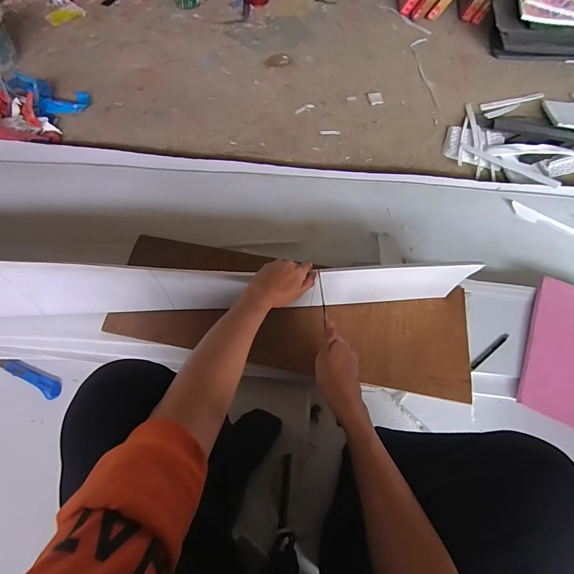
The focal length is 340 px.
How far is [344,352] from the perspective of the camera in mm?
448

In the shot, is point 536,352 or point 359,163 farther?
point 359,163

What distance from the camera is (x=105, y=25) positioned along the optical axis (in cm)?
130.8

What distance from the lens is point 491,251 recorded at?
2.650 feet

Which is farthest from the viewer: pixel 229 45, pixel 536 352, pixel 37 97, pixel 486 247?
pixel 229 45

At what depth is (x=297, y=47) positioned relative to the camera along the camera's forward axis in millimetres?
1263

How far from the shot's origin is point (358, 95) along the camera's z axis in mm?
1125

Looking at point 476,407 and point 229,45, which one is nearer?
point 476,407

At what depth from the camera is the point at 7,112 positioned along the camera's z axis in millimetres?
981

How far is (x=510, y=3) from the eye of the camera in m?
1.17

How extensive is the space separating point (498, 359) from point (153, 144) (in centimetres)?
110.6

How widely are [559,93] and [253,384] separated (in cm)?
136.6

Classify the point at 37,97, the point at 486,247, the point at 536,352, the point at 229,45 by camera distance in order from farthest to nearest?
1. the point at 229,45
2. the point at 37,97
3. the point at 486,247
4. the point at 536,352

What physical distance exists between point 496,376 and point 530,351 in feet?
0.27

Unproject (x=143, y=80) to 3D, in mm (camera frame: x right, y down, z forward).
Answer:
(-529, -758, 1167)

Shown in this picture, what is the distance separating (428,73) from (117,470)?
141.7 centimetres

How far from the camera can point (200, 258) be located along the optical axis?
2.329 feet

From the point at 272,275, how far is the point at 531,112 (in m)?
1.09

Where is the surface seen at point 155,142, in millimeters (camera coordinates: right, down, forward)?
(-440, -482, 1069)

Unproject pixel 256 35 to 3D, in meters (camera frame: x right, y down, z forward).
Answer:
(-0.126, -1.010, 1.302)

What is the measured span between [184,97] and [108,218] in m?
0.57

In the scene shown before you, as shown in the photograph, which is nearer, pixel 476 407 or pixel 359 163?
pixel 476 407

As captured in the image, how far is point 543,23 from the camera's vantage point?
43.27 inches
